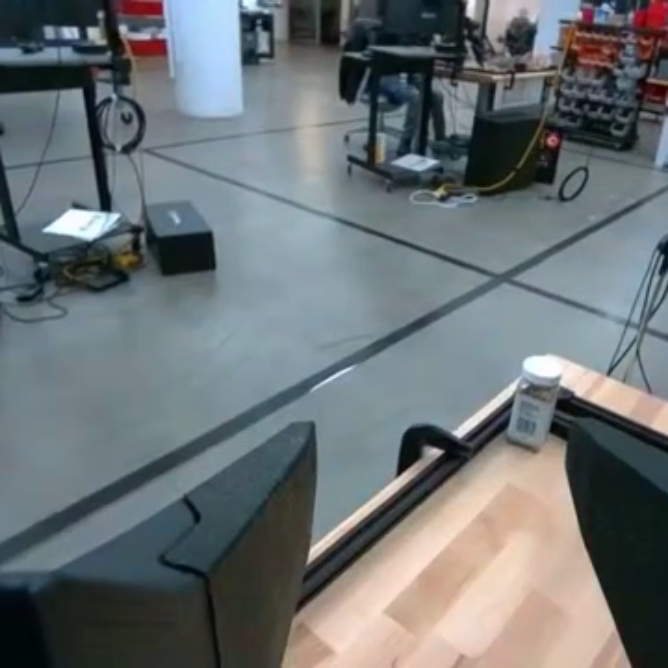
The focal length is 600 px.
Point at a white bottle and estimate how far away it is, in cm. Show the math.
Location: (535, 399)
Opposite edges: (525, 444), (544, 357)
Size in the image = sqrt((544 - 525)^2 + (444 - 357)^2) = 89 px
Real size ≈ 11.0 cm
Depth = focal length * real size / size in the image = 600 * 11.0 / 89 = 74.2 cm
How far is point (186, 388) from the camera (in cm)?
228.0
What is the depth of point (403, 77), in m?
5.024
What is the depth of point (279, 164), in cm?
509.1
